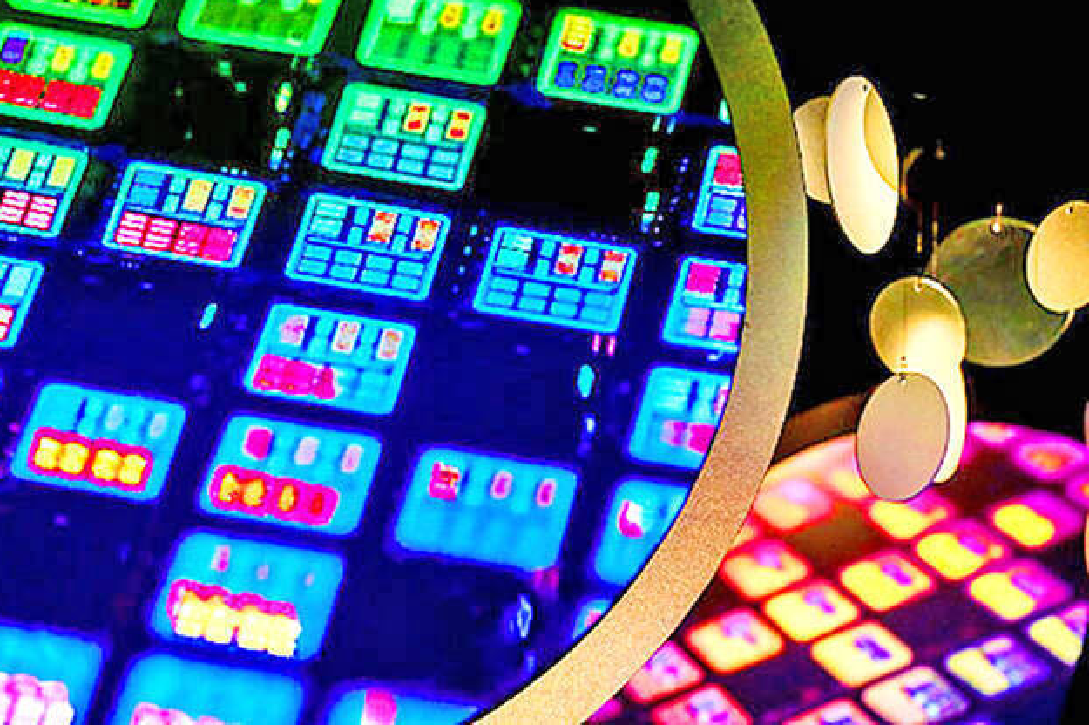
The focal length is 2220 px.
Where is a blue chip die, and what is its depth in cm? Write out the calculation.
Location: (487, 509)
Opposite edges: (403, 504), (570, 514)
Span in the image = sqrt((570 - 403)^2 + (514 - 504)^2) = 167 px
Actual span: about 4.1 cm
Depth = focal length * actual span / span in the image = 2220 * 4.1 / 167 = 54.5 cm
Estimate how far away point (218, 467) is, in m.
0.54
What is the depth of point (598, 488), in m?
0.54
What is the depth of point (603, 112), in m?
0.57
